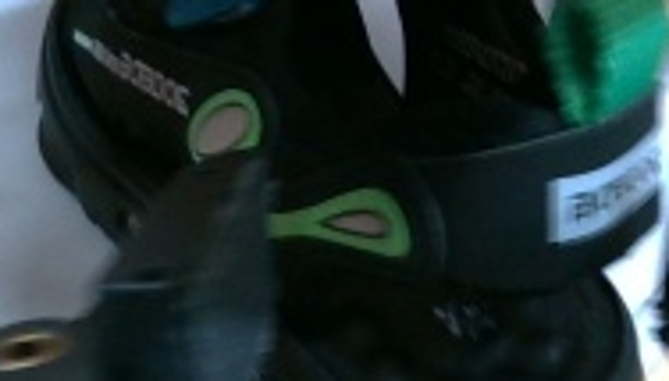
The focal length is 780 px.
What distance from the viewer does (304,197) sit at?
4.54 inches

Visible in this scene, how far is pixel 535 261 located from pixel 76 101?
0.363 feet

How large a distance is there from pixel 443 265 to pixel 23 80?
0.531 feet

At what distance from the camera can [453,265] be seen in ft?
0.368

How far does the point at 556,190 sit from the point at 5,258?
13.5 centimetres

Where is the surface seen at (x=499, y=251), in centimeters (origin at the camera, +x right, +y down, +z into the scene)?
(2.4, 0.9, 11.1)

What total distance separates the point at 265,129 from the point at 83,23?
0.190 ft

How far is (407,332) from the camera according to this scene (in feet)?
0.422

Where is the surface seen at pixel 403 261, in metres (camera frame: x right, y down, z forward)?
(0.011, 0.011, 0.116)

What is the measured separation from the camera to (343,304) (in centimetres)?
12.3

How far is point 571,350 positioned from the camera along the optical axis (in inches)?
5.01

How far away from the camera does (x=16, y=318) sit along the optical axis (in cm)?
17.6

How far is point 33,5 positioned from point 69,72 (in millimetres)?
90

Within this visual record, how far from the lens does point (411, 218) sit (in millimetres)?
112

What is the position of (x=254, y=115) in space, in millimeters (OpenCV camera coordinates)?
(-14, -13, 139)

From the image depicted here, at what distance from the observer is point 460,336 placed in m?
0.127

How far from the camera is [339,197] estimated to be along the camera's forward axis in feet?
0.387
